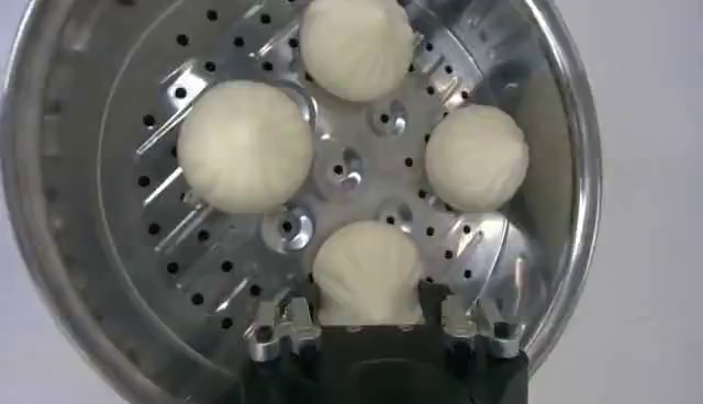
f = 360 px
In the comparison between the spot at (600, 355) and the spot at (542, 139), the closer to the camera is the spot at (542, 139).
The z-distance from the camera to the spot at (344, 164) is 24.1 cm.
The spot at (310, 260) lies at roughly 23.0 cm from the camera.
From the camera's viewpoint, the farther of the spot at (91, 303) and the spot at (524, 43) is the spot at (524, 43).
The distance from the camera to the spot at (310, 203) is 23.3 cm.
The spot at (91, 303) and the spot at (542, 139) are 26.1 cm apart.
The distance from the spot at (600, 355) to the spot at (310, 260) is 30.7 cm.
